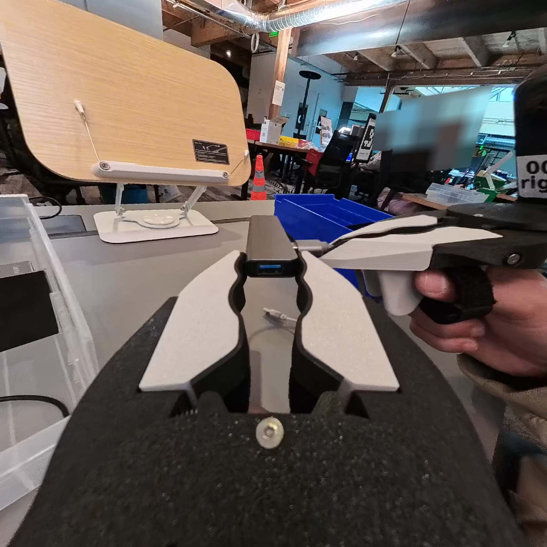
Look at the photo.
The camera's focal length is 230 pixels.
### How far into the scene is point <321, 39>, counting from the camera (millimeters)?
4475

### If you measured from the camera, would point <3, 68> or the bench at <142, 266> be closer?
bench at <142, 266>

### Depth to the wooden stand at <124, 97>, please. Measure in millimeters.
356

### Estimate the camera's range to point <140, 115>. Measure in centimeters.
37

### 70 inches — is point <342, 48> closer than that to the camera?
no

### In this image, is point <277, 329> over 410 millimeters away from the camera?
no

